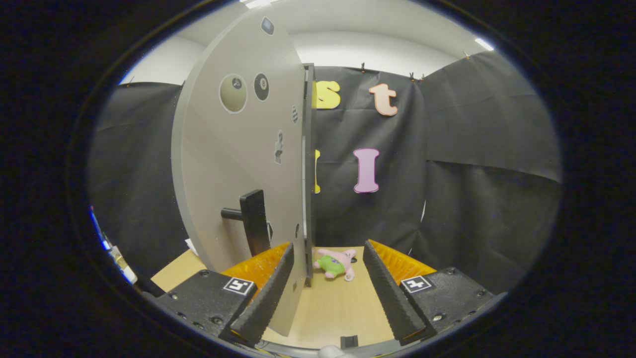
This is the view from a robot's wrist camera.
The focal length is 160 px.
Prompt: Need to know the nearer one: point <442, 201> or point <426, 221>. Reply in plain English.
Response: Going with point <442, 201>.

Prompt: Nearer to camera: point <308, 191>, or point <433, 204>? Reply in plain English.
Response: That would be point <308, 191>.

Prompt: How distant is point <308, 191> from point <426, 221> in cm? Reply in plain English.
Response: Approximately 91 cm.

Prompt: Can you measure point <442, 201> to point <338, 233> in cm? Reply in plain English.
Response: Close to 73 cm.

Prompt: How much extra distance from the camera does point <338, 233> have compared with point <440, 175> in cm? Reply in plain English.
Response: 29 cm.

